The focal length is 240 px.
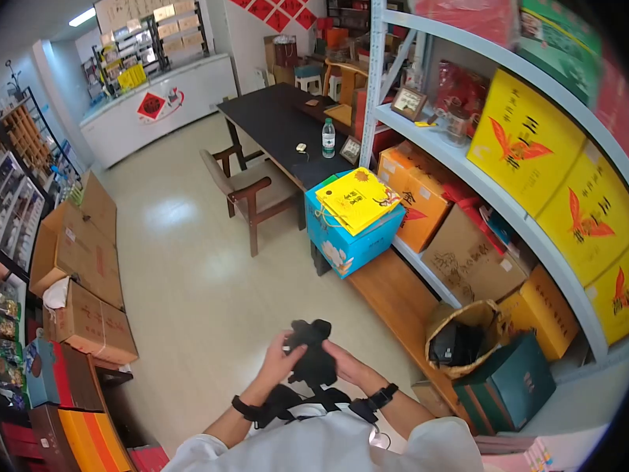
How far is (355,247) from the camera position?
37.33 inches

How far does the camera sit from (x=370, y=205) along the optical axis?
91.7 centimetres

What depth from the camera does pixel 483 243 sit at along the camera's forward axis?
2.393 feet

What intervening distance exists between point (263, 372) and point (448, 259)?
878mm

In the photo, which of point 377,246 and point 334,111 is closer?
point 377,246

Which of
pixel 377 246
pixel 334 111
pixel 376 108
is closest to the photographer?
pixel 376 108

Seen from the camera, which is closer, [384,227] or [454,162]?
[454,162]

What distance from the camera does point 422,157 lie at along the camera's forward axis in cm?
98.0

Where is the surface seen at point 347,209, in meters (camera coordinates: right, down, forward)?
(0.128, -0.100, 0.915)

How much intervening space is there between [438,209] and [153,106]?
330.5cm

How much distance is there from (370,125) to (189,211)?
5.948 feet

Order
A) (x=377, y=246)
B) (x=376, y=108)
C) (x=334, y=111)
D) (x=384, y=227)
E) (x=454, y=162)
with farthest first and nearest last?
(x=334, y=111), (x=377, y=246), (x=384, y=227), (x=376, y=108), (x=454, y=162)

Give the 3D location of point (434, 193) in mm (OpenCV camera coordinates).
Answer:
(474, -164, 856)

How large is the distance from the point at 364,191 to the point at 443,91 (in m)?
0.57

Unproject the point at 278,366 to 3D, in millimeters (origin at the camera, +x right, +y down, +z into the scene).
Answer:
(-65, 254, 417)

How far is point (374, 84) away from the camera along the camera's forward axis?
2.533 feet

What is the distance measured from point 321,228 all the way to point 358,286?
0.38 meters

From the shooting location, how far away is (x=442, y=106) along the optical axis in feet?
2.51

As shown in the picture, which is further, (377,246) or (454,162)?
(377,246)

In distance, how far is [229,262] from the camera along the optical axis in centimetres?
167.6

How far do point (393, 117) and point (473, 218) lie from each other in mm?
478

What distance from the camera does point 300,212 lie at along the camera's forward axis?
1779mm

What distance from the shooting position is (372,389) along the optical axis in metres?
0.42
